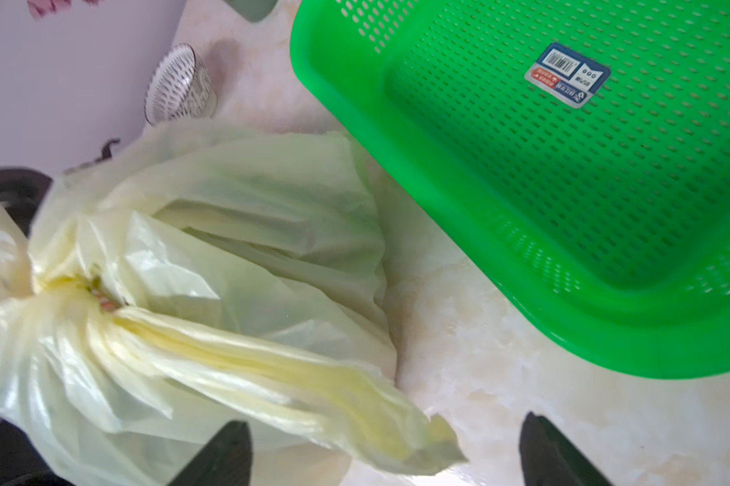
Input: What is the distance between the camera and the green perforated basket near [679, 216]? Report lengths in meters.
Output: ~0.235 meters.
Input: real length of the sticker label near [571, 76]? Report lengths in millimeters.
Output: ~52 millimeters.
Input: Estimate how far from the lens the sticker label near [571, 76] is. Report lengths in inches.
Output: ~11.4 inches.
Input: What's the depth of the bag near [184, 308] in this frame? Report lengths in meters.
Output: ~0.171 meters.
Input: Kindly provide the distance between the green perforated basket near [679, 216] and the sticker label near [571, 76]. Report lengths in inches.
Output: ~4.8 inches.
